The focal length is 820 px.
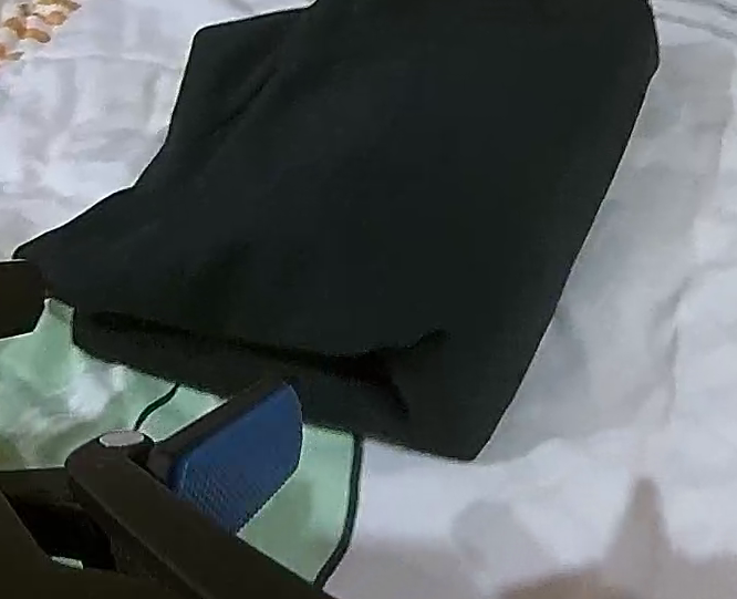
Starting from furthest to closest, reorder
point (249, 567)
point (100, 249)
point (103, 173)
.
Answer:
point (103, 173), point (100, 249), point (249, 567)

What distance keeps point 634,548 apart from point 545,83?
7.06 inches

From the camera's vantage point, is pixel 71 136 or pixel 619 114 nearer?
pixel 619 114

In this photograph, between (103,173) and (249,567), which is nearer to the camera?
(249,567)

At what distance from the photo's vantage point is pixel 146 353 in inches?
12.85

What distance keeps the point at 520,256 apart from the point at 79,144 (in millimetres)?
326

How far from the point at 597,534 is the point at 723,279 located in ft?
0.375

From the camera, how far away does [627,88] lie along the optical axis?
0.324m

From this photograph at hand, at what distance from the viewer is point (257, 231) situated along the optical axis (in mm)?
269

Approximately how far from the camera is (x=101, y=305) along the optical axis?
11.82 inches

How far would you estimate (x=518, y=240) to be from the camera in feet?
0.874

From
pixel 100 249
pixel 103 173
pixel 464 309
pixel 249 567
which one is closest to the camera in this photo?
pixel 249 567

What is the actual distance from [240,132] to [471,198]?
134mm

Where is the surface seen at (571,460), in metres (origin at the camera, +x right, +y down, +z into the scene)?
(0.063, 0.052, 0.255)

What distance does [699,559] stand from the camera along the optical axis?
0.218 m

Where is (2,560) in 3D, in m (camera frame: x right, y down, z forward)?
(-0.035, 0.024, 0.069)

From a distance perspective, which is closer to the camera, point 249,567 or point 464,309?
point 249,567

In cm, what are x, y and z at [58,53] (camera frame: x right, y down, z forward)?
(-25.5, -18.2, 60.6)

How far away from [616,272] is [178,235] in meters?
0.163

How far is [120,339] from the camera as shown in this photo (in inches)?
13.13

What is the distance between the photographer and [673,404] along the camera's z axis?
25.8 cm

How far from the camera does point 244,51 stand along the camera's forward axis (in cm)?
40.2

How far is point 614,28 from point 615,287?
11.8cm
